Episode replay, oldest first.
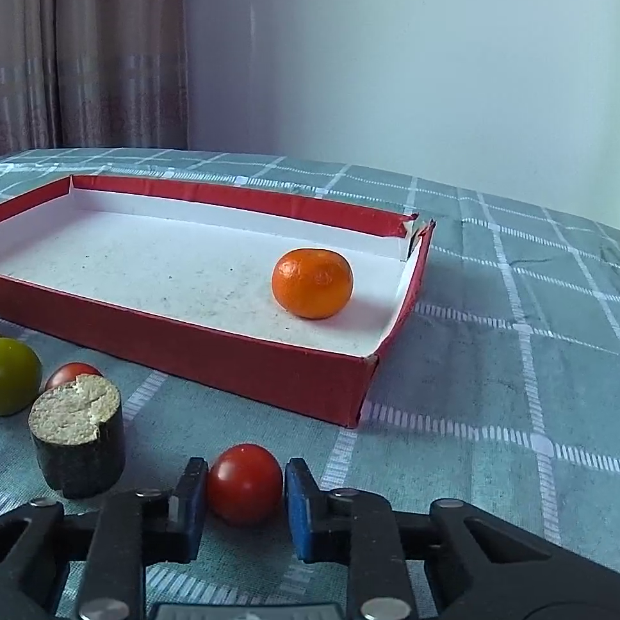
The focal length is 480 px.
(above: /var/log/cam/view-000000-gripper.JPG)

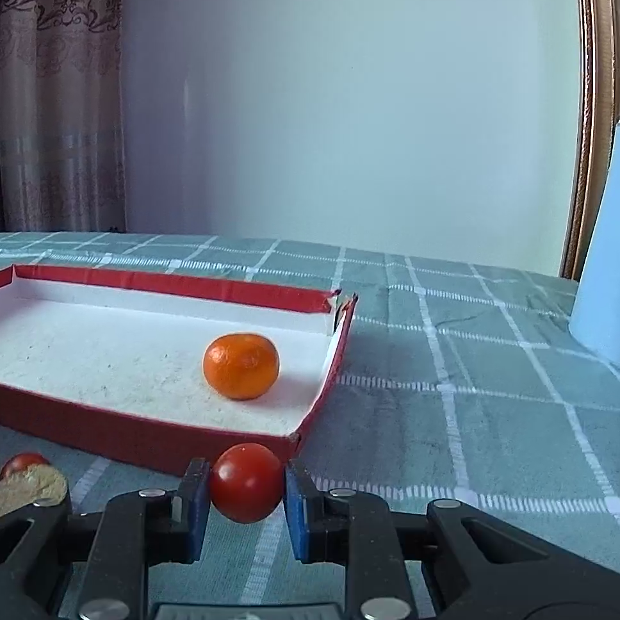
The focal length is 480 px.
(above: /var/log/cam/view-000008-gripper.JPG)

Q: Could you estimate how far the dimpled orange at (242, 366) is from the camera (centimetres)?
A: Somewhere near 27.4 centimetres.
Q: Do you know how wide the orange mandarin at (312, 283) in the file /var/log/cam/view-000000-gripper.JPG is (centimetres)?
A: roughly 4.5 centimetres
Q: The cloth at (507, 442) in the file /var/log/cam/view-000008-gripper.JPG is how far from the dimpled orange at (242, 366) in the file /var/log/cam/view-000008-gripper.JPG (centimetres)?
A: Close to 16.2 centimetres.
